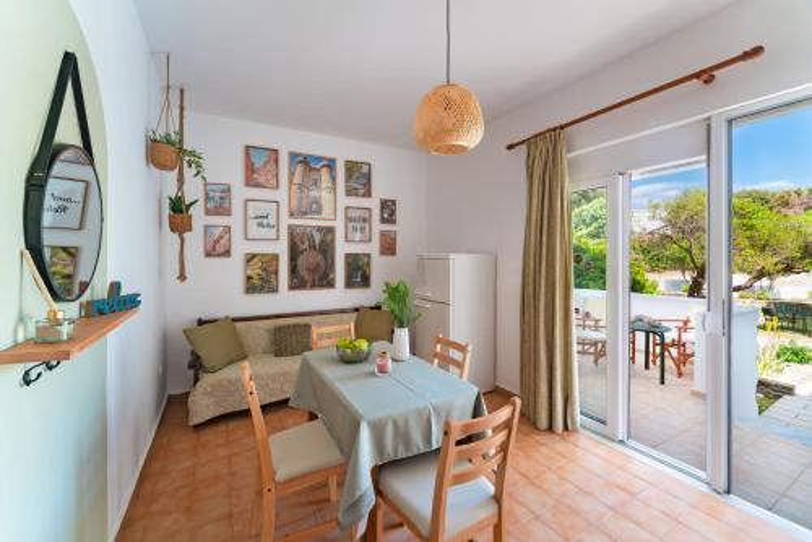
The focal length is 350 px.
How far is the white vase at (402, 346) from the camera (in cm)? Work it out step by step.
Edge pixels: (400, 327), (400, 361)
True size ≈ 22.0 cm
Size in pixels = 361 - 327 = 34 px
Distance from the camera = focal length * true size / size in pixels = 350 * 22.0 / 34 = 226.5 cm
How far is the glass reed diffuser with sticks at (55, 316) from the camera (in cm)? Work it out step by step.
Edge pixels: (26, 249), (40, 342)
True size ≈ 24.8 cm
Size in pixels = sqrt((40 - 26)^2 + (342 - 249)^2) = 94 px
Distance from the camera = focal length * true size / size in pixels = 350 * 24.8 / 94 = 92.3 cm
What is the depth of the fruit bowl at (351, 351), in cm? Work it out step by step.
Edge pixels: (336, 349), (370, 349)
True size ≈ 21.2 cm
Size in pixels = 370 - 336 = 34 px
Distance from the camera = focal length * true size / size in pixels = 350 * 21.2 / 34 = 218.2 cm
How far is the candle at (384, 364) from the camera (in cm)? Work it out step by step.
Edge pixels: (383, 350), (383, 375)
True size ≈ 14.1 cm
Size in pixels = 375 - 350 = 25 px
Distance from the camera = focal length * true size / size in pixels = 350 * 14.1 / 25 = 197.4 cm
